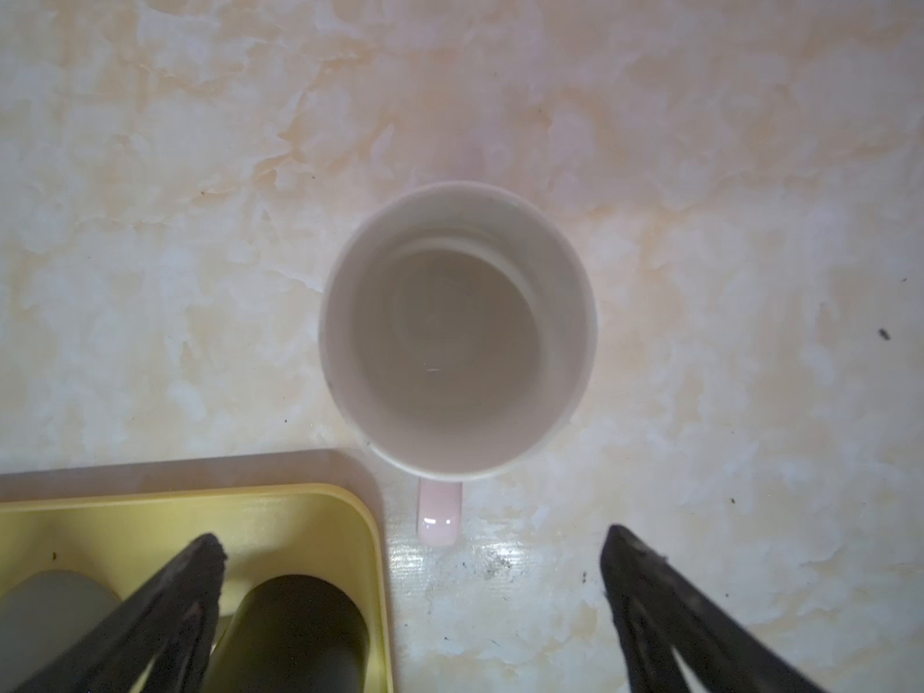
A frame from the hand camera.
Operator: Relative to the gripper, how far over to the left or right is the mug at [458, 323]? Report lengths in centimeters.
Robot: 2.4 centimetres right.
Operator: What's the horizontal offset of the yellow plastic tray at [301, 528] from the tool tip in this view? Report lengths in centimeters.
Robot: 6.4 centimetres left.
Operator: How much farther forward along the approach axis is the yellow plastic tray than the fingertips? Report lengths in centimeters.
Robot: Approximately 8.7 centimetres.
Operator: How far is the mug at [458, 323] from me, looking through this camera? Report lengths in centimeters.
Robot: Approximately 21.1 centimetres.
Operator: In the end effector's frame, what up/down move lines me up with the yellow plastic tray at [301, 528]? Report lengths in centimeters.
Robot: 10.2 centimetres down.
